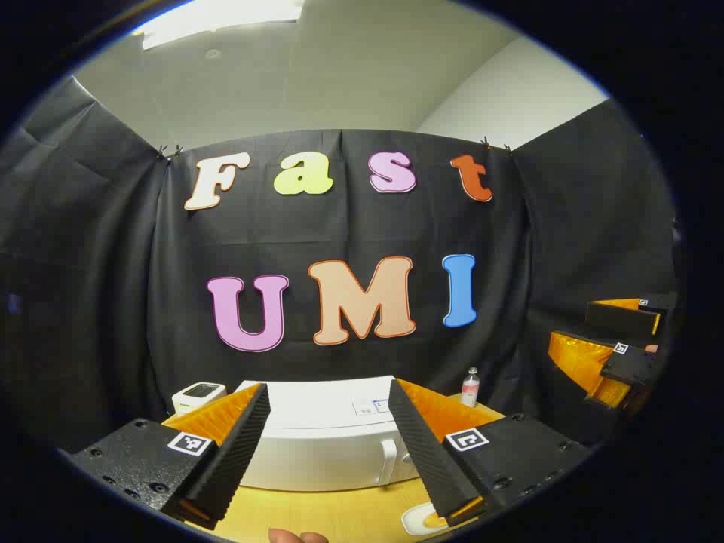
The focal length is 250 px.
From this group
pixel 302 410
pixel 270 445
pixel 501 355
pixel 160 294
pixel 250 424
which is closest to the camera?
pixel 250 424

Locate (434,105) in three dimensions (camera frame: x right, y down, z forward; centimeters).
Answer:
(72.5, -166.8, 160.2)

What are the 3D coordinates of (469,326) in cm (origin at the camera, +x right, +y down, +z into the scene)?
(40.3, 22.5, 80.7)

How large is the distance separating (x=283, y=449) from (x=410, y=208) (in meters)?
0.87

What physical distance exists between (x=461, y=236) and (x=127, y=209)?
1.27 metres

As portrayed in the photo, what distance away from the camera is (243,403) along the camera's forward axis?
10.5 cm

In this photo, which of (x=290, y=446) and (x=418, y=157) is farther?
(x=418, y=157)

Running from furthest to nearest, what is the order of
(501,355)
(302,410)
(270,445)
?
(501,355)
(302,410)
(270,445)

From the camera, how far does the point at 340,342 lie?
736 mm

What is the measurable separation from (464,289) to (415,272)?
7.84 inches

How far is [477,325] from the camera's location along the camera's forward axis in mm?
804

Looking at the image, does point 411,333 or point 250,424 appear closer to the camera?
point 250,424

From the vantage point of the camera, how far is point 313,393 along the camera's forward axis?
0.46 meters

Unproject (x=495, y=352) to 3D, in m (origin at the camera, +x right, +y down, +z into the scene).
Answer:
(0.550, 0.357, 0.814)

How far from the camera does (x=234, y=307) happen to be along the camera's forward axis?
0.70 m

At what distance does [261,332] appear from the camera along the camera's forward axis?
2.329 feet

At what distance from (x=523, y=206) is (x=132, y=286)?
1644mm

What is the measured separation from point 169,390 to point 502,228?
152.1cm

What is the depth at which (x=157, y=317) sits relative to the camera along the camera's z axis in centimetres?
62.9

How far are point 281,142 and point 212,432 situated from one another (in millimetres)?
1071

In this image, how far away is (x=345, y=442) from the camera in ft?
0.94

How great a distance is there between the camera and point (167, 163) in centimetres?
74.5

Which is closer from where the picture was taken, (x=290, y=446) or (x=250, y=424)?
(x=250, y=424)
